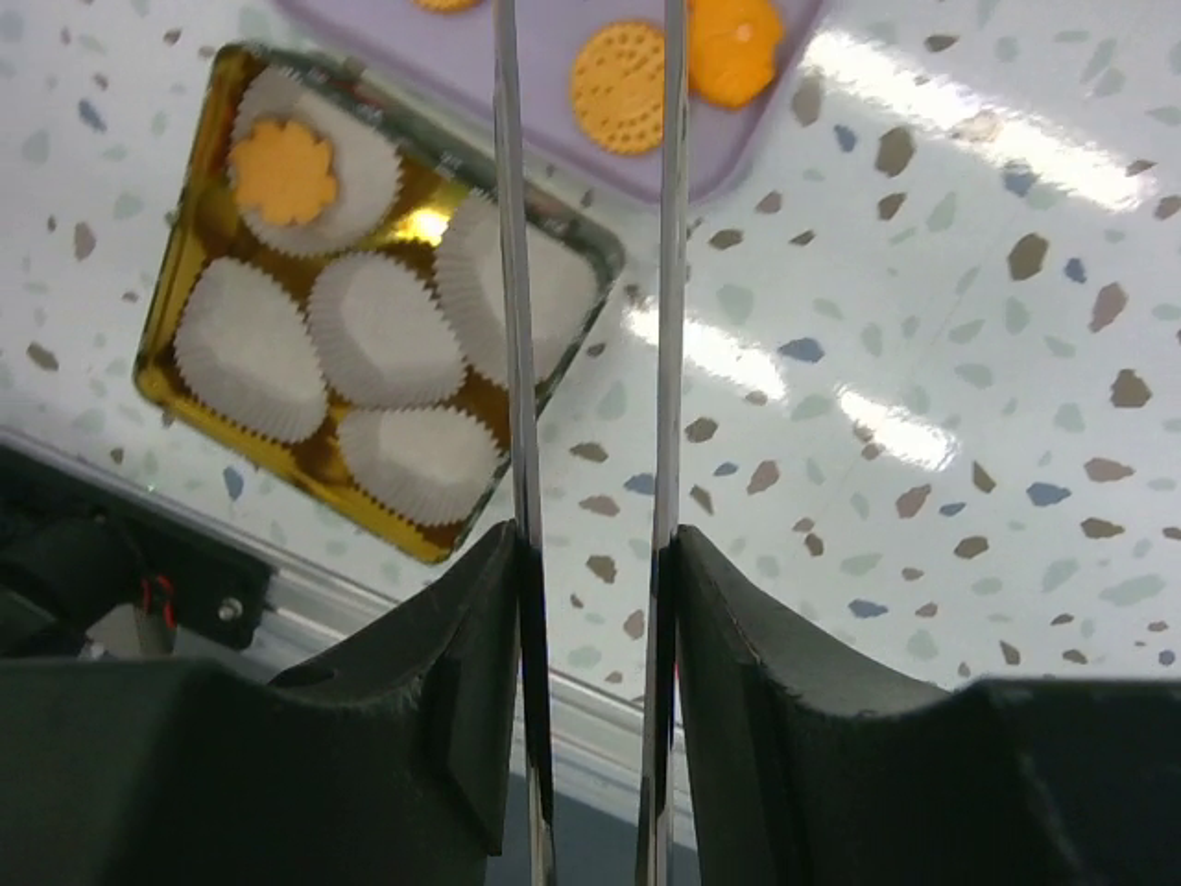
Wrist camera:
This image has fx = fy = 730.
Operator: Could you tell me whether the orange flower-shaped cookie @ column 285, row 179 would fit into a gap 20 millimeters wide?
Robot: nope
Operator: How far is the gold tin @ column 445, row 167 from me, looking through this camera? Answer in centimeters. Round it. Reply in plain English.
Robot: The gold tin @ column 445, row 167 sits 27 centimeters from the camera.
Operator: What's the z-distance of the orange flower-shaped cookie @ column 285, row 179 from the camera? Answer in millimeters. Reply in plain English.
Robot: Relative to the camera, the orange flower-shaped cookie @ column 285, row 179 sits at a depth of 312 millimeters.
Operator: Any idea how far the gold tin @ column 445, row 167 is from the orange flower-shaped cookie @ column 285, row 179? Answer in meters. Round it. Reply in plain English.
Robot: The distance separating the gold tin @ column 445, row 167 and the orange flower-shaped cookie @ column 285, row 179 is roughly 0.09 meters.
